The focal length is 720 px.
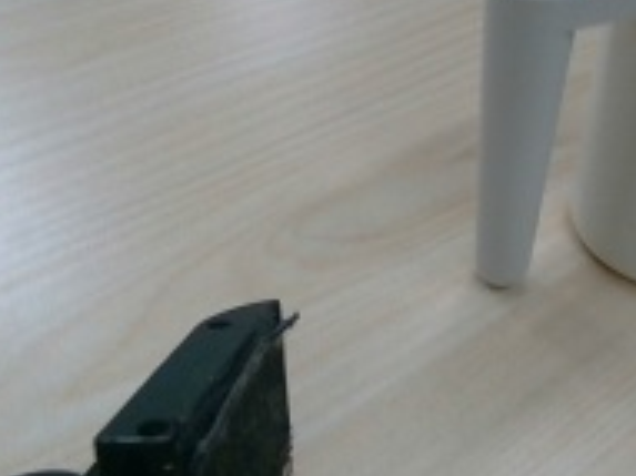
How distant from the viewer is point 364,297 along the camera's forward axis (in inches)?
8.80

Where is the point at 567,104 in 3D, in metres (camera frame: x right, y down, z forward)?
(0.107, -0.057, 0.299)

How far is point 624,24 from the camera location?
0.174 meters

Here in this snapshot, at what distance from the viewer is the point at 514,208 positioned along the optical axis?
194mm

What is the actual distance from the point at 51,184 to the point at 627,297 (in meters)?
0.201

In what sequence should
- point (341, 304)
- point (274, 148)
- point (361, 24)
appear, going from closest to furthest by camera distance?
point (341, 304) → point (274, 148) → point (361, 24)

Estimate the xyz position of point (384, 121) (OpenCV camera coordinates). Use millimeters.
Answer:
(28, -47, 296)

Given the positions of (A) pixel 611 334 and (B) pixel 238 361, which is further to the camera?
(A) pixel 611 334

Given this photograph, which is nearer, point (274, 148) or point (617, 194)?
point (617, 194)

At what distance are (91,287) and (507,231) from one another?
0.127 m

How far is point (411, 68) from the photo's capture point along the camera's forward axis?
32.7 centimetres

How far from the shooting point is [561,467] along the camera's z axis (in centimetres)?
17.4

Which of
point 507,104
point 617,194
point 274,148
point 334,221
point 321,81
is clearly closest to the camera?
point 507,104

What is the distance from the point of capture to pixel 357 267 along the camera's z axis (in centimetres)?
23.4

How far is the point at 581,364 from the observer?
0.649 ft

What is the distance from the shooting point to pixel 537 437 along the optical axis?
0.596 feet

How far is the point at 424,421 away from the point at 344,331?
0.039 metres

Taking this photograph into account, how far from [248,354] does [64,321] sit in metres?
0.153

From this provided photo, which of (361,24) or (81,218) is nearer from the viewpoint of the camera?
(81,218)

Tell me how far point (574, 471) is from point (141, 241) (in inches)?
6.08

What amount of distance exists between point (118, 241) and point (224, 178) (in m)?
0.044

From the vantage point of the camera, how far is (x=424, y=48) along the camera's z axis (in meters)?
0.341

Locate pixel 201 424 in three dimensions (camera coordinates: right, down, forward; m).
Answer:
(-0.011, 0.018, 0.073)
